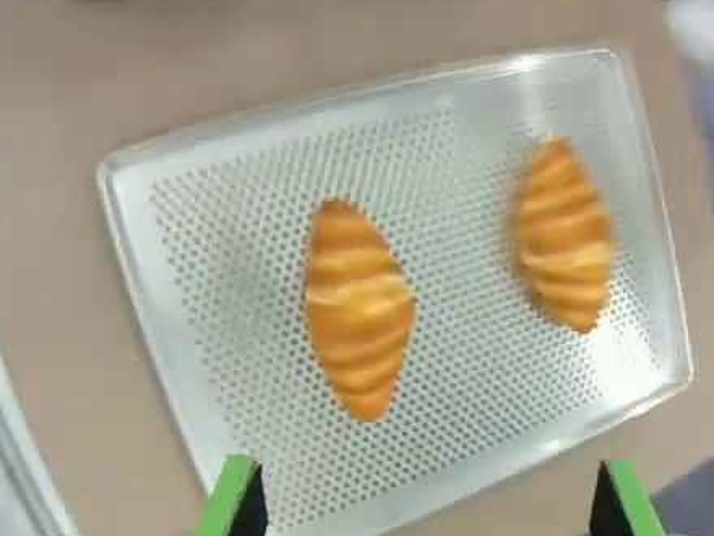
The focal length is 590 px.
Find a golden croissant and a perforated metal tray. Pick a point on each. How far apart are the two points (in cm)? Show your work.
Golden croissant: pixel (357, 293), depth ≈ 35.4 cm
Perforated metal tray: pixel (210, 203), depth ≈ 36.2 cm
Offset in the image plane ≈ 11.6 cm
Depth offset = 36.2 - 35.4 = 0.8 cm
Straight-line distance = √(offset in the image plane² + depth offset²) = √(11.6² + 0.8²) = 11.6 cm
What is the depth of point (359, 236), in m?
0.363
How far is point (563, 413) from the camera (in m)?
0.465
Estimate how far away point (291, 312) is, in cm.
38.7
